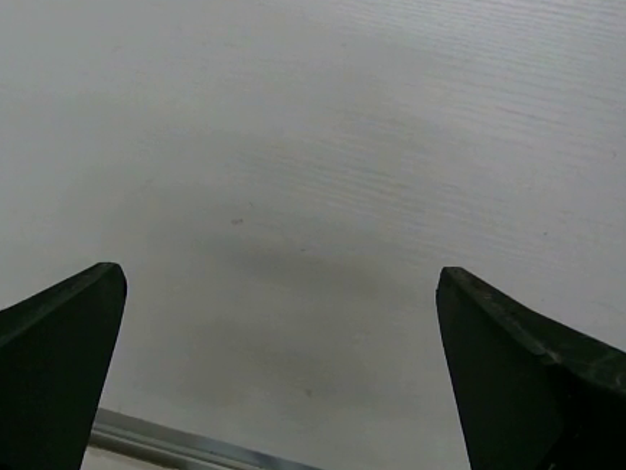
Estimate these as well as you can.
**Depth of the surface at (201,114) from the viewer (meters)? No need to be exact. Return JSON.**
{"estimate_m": 0.29}

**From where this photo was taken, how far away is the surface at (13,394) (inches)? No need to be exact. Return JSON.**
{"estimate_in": 4}

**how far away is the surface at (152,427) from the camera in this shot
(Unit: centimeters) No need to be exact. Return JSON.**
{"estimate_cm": 34}

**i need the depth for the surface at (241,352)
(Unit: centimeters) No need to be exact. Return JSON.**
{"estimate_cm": 32}

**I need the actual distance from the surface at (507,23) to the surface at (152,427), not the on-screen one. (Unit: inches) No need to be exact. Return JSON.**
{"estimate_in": 12}

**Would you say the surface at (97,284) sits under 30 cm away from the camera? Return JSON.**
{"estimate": true}

